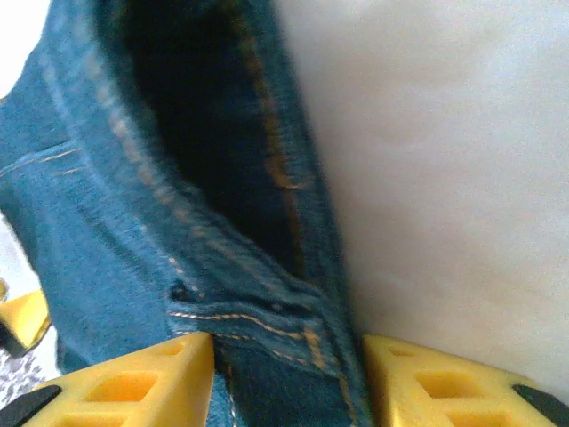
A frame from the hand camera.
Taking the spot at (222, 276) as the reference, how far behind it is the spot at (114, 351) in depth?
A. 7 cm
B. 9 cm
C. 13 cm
B.
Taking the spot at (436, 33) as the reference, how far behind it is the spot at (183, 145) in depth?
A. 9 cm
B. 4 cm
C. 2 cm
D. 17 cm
B.
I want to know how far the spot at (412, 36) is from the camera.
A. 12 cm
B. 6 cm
B.
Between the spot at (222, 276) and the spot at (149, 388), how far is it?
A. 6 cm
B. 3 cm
B.
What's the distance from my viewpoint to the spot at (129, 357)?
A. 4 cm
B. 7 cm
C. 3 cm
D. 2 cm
B.
